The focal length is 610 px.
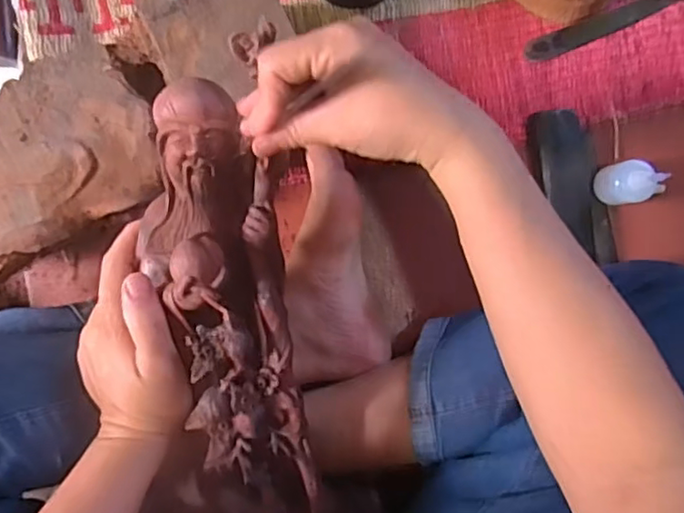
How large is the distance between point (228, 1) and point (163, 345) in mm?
250

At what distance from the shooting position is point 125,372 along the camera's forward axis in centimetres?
36.8

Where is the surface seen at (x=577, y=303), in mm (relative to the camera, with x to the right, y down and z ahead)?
(123, 24, 309)

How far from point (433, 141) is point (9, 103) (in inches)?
12.72

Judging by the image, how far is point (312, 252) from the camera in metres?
0.474

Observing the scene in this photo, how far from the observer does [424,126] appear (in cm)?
30.7

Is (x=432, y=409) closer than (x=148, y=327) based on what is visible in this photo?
No

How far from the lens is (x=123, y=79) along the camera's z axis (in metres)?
0.443

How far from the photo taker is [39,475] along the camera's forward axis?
400 mm

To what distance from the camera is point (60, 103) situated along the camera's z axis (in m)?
0.443

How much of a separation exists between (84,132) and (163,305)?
16.3 centimetres

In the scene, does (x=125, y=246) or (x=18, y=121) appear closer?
(x=125, y=246)

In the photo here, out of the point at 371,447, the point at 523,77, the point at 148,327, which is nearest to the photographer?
the point at 148,327

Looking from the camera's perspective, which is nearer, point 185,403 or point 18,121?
point 185,403

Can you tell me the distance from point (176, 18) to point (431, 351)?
0.311m

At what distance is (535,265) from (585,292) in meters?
0.030

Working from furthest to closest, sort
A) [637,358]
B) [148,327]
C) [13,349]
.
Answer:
[13,349] > [148,327] > [637,358]

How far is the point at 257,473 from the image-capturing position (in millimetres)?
388

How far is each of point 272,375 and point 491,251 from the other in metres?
0.153

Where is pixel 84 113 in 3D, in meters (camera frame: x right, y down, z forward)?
(-0.185, -0.104, 0.443)

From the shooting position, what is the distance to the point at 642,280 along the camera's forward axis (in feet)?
1.352

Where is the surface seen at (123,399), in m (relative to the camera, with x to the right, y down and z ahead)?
(-0.127, 0.083, 0.371)

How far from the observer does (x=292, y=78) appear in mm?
311
